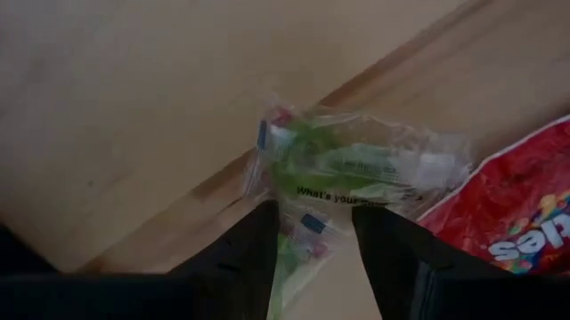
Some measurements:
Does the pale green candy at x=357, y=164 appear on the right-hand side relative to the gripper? Yep
